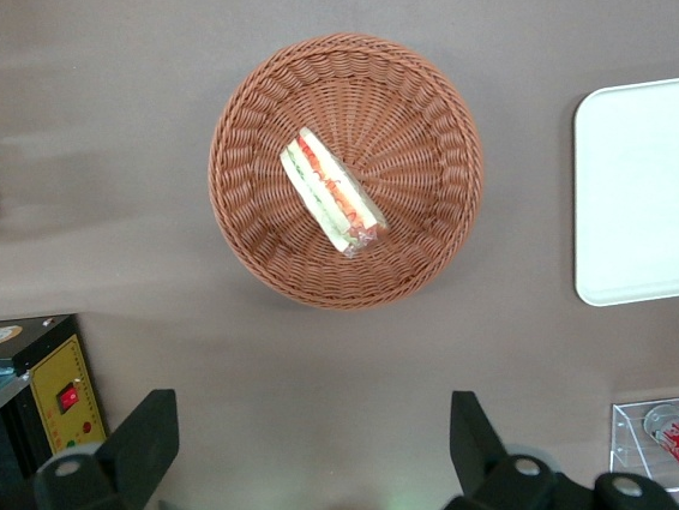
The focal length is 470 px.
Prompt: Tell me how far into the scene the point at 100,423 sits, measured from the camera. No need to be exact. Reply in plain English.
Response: The camera is 0.63 m from the point at 100,423.

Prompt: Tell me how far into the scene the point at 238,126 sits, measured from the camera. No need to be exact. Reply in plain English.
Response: The camera is 0.49 m from the point at 238,126.

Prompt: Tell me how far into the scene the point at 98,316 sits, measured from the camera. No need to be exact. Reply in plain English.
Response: The camera is 0.60 m from the point at 98,316.

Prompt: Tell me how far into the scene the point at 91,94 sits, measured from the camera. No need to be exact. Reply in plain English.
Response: The camera is 0.53 m from the point at 91,94.

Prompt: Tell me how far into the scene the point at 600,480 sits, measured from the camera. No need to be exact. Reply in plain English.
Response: The camera is 0.10 m from the point at 600,480.

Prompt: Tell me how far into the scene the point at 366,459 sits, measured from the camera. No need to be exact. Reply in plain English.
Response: The camera is 0.66 m from the point at 366,459.

